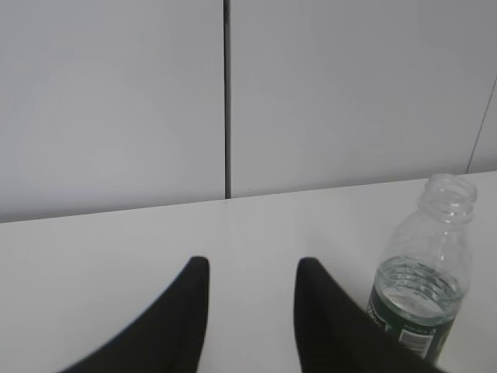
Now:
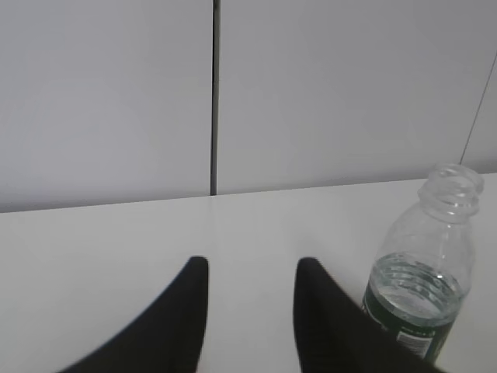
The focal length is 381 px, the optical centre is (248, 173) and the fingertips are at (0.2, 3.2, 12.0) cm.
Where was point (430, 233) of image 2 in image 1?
[430, 238]
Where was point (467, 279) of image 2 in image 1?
[466, 279]
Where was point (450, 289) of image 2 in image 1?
[451, 289]
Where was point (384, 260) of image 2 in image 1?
[388, 263]
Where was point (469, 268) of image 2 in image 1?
[466, 269]
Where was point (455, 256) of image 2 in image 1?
[453, 259]
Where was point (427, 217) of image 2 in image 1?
[426, 224]
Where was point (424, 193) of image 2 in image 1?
[422, 203]
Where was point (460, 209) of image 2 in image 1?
[456, 217]
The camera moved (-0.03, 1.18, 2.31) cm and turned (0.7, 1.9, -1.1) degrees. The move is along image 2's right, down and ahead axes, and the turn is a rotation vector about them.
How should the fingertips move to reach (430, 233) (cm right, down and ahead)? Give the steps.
Same point in image 1: (430, 238)
Lens distortion: small
Without the rotation = (430, 238) rotated by (-0.7, -1.9, 1.1) degrees = (414, 245)
Parallax in x = 414 - 430 = -16 px
Pixels from centre = 414 - 248 = 166 px
Depth = (focal length * move right - pixels from centre * move ahead) / parallax = (381 * (-0.03) - 166 * 2.31) / (-16) = (-11.43 - 383.46) / (-16) = -394.89 / (-16) = 24.7 cm
Right of the camera: about 11.6 cm
Down from the camera: about 3.8 cm
Offset = (right, down, depth) - fingertips = (11.6, 3.8, 24.7) - (0.2, 3.2, 12.0) = (11.4, 0.6, 12.7) cm
If I closed now, would that point be between the fingertips? no
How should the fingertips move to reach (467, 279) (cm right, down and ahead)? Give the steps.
Same point in image 1: (466, 279)
Lens distortion: small
Without the rotation = (466, 279) rotated by (-0.7, -1.9, 1.1) degrees = (448, 286)
Parallax in x = 448 - 467 = -19 px
Pixels from centre = 448 - 248 = 200 px
Depth = (focal length * move right - pixels from centre * move ahead) / parallax = (381 * (-0.03) - 200 * 2.31) / (-19) = (-11.43 - 462) / (-19) = -473.43 / (-19) = 24.9 cm
Right of the camera: about 14.1 cm
Down from the camera: about 6.8 cm
Offset = (right, down, depth) - fingertips = (14.1, 6.8, 24.9) - (0.2, 3.2, 12.0) = (13.9, 3.6, 12.9) cm
If I closed now, would that point be between the fingertips? no
